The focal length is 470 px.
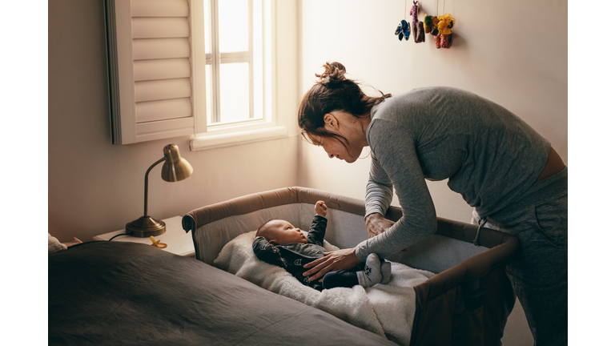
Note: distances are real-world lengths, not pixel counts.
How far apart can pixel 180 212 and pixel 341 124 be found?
54.9 inches

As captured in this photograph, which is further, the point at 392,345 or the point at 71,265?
the point at 71,265

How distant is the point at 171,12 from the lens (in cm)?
220

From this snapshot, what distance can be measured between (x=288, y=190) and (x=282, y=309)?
848 mm

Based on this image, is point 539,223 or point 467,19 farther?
point 467,19

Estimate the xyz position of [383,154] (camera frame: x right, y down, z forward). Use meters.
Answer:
(0.20, -0.05, 1.23)

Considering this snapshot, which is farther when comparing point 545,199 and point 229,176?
point 229,176

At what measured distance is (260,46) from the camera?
110 inches

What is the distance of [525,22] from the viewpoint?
1869mm

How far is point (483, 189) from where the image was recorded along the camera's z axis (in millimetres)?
1377

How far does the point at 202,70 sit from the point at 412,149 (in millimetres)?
1499

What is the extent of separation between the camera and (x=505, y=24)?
6.35 feet

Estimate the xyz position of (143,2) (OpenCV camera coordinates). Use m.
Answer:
(-0.73, -0.75, 2.09)

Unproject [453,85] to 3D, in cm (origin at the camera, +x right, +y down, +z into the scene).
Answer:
(67, -40, 216)

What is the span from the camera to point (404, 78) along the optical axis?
233 cm

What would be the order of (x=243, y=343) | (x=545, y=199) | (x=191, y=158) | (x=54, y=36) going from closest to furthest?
(x=243, y=343)
(x=545, y=199)
(x=54, y=36)
(x=191, y=158)

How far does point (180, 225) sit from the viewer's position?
229 centimetres

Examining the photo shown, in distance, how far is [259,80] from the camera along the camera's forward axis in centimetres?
285

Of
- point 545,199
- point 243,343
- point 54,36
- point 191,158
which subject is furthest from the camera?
point 191,158

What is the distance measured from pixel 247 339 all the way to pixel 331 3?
204 cm

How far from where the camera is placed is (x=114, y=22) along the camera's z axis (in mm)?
2006

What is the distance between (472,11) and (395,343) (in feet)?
4.84

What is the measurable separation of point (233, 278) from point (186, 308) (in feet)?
0.76
